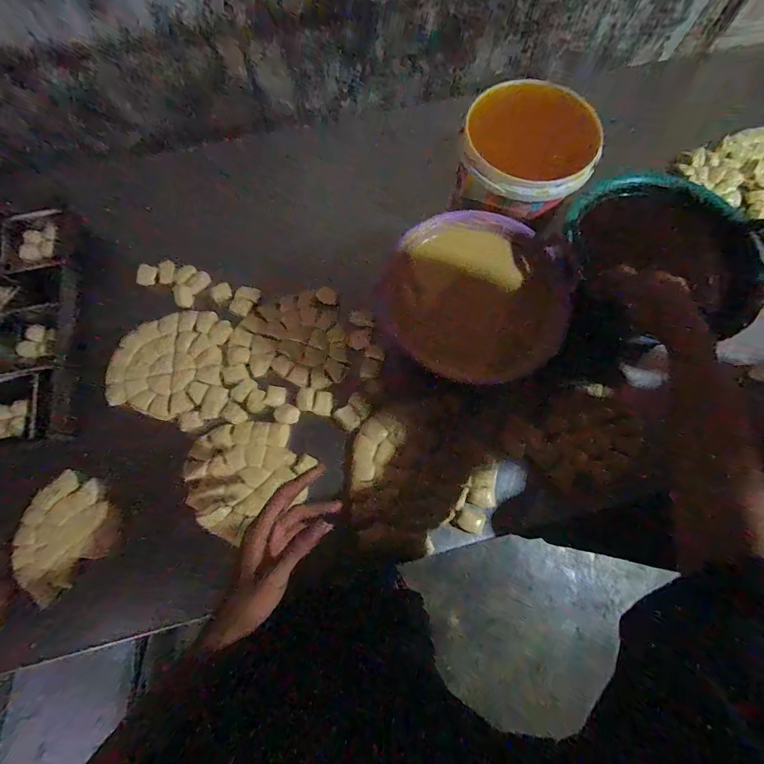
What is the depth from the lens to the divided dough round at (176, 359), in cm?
65.1
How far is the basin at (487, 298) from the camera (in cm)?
63.2
